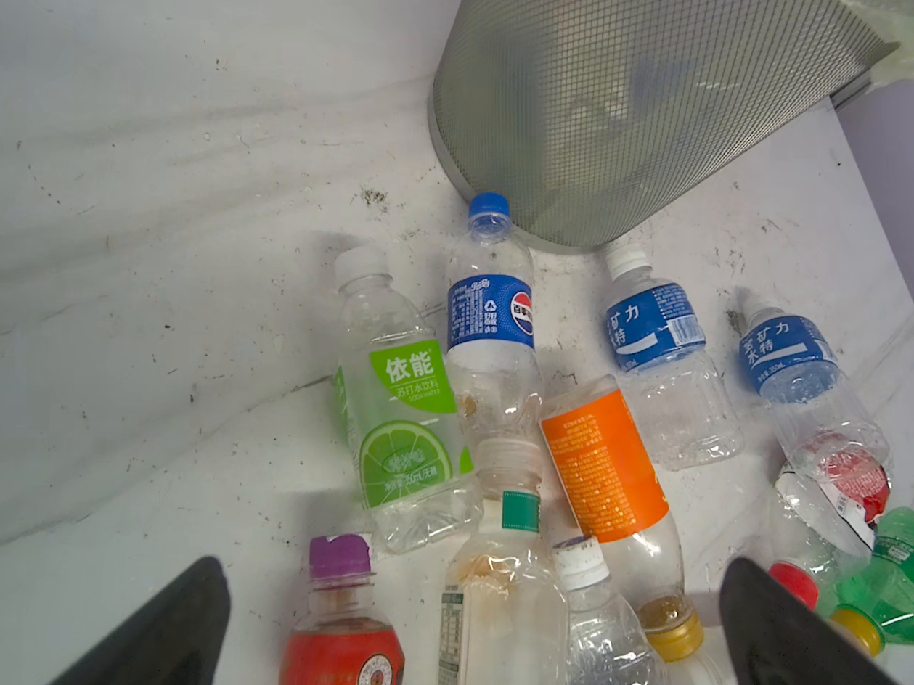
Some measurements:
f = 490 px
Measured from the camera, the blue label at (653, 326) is 35 cm away.
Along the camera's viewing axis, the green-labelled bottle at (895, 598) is 37 cm out.
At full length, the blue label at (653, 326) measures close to 6 cm.
